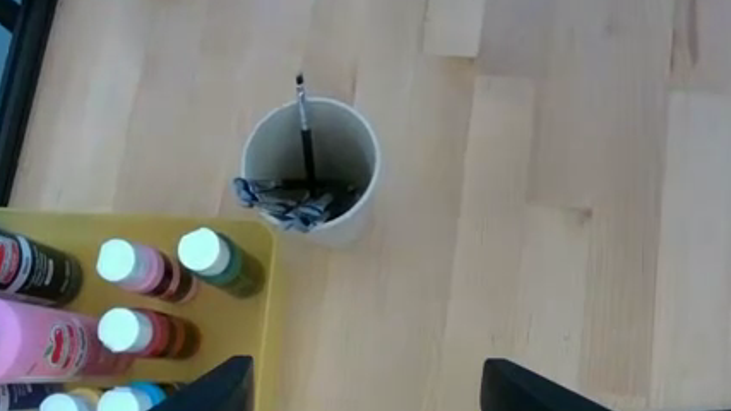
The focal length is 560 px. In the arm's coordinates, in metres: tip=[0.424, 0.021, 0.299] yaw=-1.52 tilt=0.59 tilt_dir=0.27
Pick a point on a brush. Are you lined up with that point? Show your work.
Brush: at (309, 137)
Spot straight below the gripper: (391, 404)
Gap right in the image ≈ -0.046 m
Gap up in the image ≈ 0.165 m
Image right, in the arm's axes = (cos(yaw), sin(yaw)) = (cos(-1.52), sin(-1.52)) = (0.051, -0.999)
Image up, in the arm's axes = (-sin(yaw), cos(yaw)) = (0.999, 0.051)
Move = gap right * image right + gap up * image up = -0.046 * (0.051, -0.999) + 0.165 * (0.999, 0.051) = (0.162, 0.054) m
New position = tip + move = (0.424, 0.021) + (0.162, 0.054) = (0.586, 0.075) m
Distance to move = sqrt(0.162^2 + 0.054^2) = 0.171 m
Lined up (within 0.02 m)? 0.171 >= 0.02, so no
